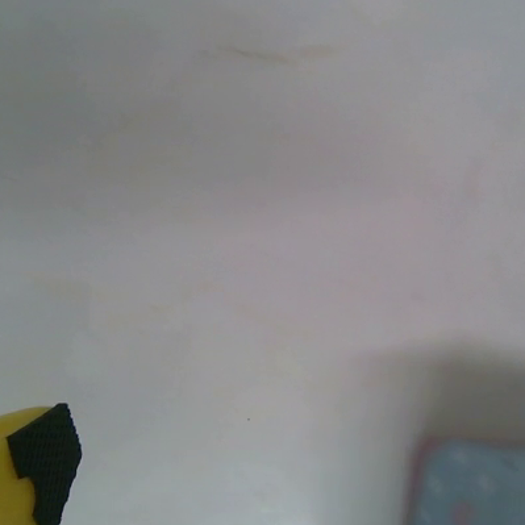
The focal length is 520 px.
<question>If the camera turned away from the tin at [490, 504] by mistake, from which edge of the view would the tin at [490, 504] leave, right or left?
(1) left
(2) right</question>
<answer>(2) right</answer>
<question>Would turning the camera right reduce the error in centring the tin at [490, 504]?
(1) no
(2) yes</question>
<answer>(2) yes</answer>
